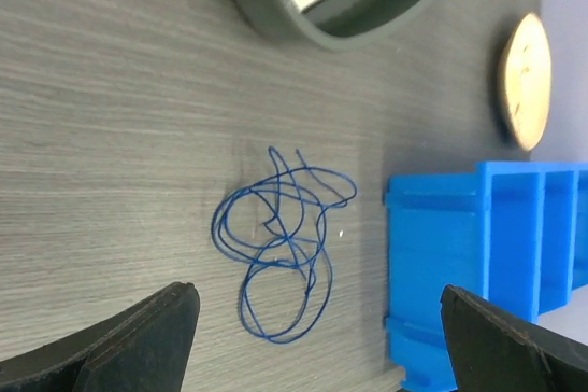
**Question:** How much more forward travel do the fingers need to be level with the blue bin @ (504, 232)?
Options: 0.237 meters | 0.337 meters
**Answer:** 0.237 meters

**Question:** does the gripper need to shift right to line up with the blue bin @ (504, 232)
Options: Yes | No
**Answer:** Yes

